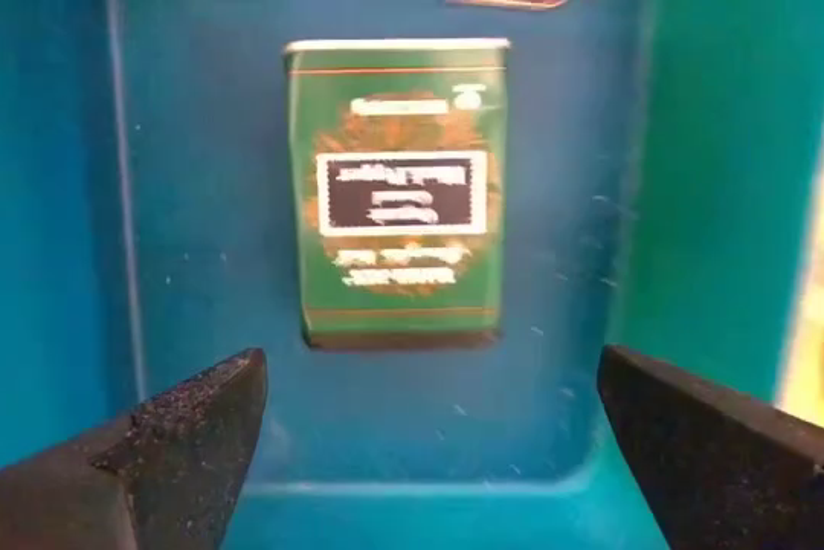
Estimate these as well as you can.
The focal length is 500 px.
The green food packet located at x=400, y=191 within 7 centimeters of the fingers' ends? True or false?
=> true
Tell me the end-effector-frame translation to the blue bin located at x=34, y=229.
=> left 11.4 centimeters; up 2.0 centimeters; forward 4.2 centimeters
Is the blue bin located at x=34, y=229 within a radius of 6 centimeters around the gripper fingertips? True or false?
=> false
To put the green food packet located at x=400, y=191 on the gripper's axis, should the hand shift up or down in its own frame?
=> up
